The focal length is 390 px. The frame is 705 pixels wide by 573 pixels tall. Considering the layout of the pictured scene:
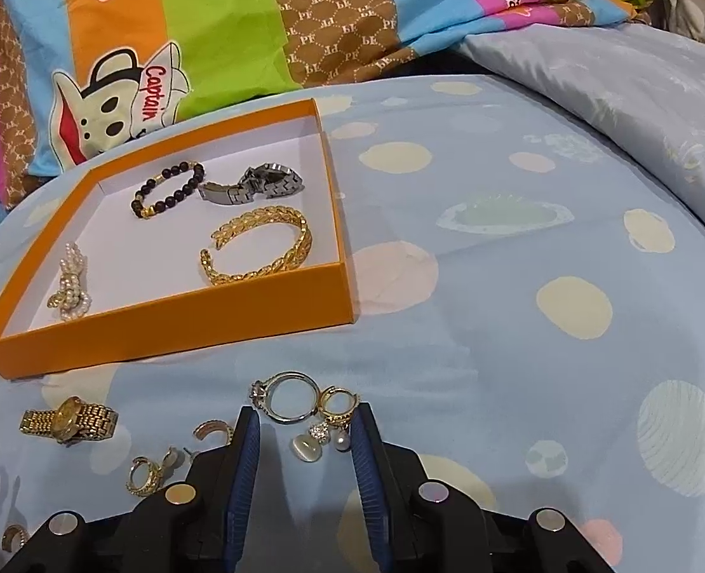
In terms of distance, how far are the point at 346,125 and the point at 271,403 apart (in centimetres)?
24.4

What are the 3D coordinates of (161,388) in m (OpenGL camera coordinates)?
(-0.077, -0.041, -0.142)

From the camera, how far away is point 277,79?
394mm

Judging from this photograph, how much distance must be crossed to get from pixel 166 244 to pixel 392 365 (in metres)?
0.160

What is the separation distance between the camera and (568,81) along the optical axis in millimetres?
265

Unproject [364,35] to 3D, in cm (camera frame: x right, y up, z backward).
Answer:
(2.4, 29.9, -40.1)

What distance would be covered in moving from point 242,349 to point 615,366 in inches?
5.74

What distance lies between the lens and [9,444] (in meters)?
0.128

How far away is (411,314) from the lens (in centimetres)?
15.4

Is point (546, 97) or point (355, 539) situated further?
point (546, 97)

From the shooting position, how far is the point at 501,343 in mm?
139

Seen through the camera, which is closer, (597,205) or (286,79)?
(597,205)

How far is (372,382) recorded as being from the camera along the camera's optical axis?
134 mm

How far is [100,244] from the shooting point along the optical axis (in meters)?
0.239

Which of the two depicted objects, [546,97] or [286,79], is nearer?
[546,97]

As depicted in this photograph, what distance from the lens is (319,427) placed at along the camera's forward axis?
0.124 m

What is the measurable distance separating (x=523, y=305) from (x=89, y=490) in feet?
0.620
